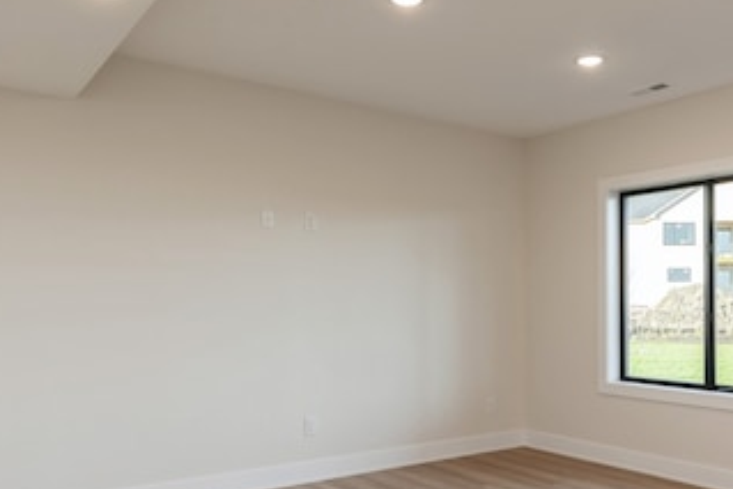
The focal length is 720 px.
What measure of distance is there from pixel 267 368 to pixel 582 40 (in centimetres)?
277

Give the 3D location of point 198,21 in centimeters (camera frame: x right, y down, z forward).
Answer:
(-80, -109, 379)

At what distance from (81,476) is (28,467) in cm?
27

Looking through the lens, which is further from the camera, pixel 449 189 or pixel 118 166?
pixel 449 189

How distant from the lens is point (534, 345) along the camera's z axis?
230 inches

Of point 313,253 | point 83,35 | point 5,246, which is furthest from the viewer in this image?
point 313,253

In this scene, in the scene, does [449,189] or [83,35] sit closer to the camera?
[83,35]

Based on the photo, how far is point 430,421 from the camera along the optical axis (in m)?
5.39

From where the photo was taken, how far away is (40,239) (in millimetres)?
4229

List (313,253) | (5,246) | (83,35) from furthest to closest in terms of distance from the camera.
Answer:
(313,253)
(5,246)
(83,35)

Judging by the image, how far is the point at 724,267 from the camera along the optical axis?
4.61 metres

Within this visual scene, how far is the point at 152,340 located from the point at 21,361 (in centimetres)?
67

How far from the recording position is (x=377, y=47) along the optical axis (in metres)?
4.02

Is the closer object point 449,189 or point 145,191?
point 145,191

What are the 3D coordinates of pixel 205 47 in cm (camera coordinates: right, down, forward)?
(-85, -106, 417)

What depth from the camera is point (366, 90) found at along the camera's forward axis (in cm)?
486

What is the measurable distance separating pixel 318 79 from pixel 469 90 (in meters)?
0.97

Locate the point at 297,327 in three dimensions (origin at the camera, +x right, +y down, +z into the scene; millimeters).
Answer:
(-440, 561, 4885)

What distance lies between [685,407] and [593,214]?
160 cm

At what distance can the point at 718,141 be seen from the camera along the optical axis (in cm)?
444

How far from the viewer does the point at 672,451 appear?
458 centimetres

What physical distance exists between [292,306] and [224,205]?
30.9 inches

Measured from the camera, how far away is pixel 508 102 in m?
4.96
